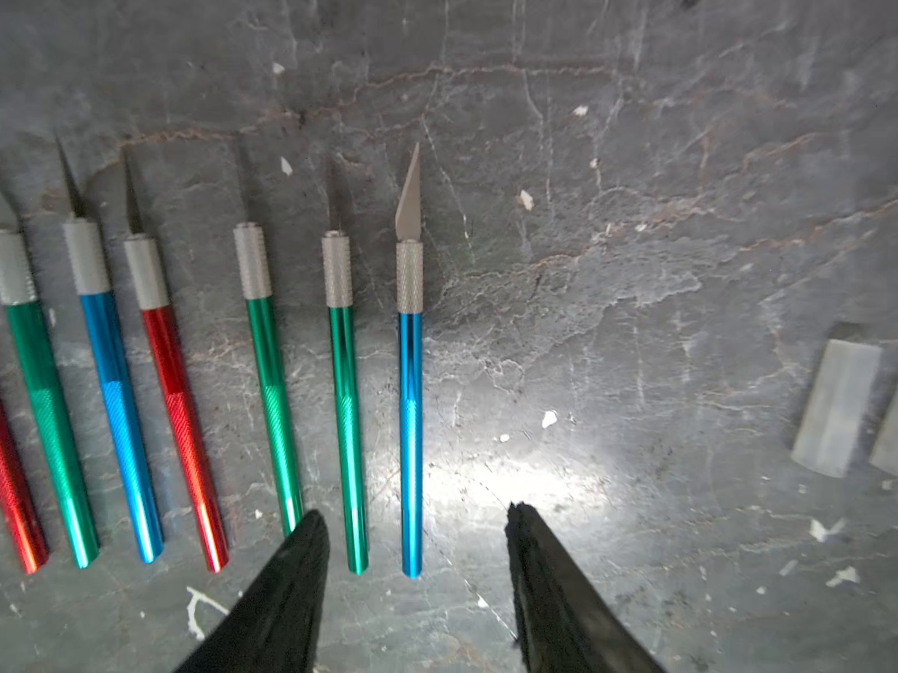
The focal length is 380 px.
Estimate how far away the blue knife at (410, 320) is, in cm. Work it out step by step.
Real size ≈ 13.6 cm
Edge pixels: (407, 168), (416, 578)
Size in the image = √((416 − 407)² + (578 − 168)²) = 410 px
Distance = focal length × real size ÷ size in the image = 380 × 13.6 ÷ 410 = 12.6 cm
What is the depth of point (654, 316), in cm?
12.1
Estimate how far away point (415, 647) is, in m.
0.156
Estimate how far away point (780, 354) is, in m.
0.123
